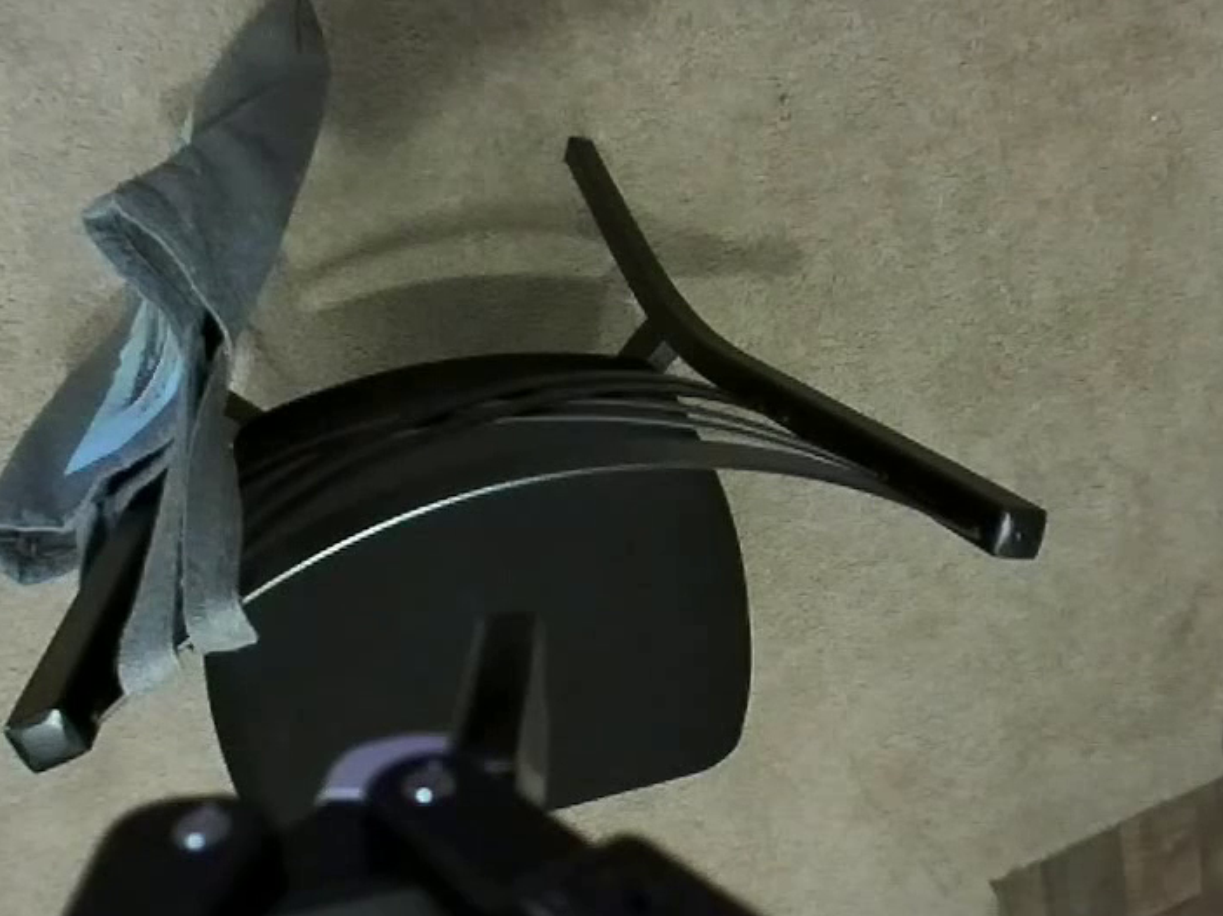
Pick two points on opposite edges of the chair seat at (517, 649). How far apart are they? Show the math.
Actual size ~ 44.9 cm
Edge pixels: (211, 705), (748, 608)
Size in pixels = sqrt((748 - 211)**2 + (705 - 608)**2) = 546 px
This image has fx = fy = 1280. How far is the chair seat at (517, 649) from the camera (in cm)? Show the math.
Distance from the camera = focal length * actual size / size in pixels = 1280 * 44.9 / 546 = 105.3 cm
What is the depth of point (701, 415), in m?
0.68
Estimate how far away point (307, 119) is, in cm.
82.6
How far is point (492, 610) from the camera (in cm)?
103.1
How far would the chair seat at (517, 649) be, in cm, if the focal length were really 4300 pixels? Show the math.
Distance from the camera = focal length * actual size / size in pixels = 4300 * 44.9 / 546 = 353.6 cm
